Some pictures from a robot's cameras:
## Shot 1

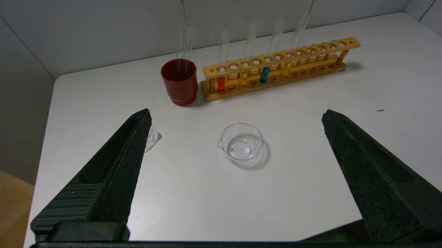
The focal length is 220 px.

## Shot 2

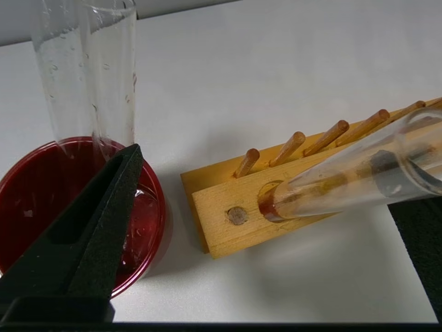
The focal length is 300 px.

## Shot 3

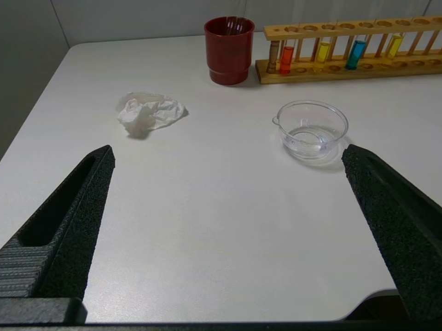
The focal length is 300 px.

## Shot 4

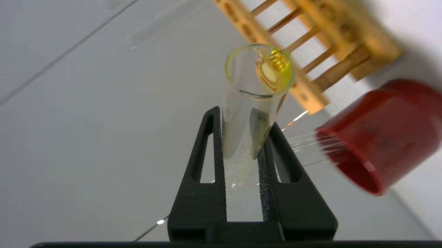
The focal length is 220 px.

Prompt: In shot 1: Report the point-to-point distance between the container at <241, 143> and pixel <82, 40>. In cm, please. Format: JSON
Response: {"value_cm": 49.5}

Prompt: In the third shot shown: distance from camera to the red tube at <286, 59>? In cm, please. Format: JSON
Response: {"value_cm": 49.5}

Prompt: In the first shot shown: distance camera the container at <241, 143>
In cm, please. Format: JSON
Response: {"value_cm": 48.9}

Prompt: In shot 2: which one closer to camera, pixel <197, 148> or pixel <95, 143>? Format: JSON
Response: {"value": "pixel <95, 143>"}

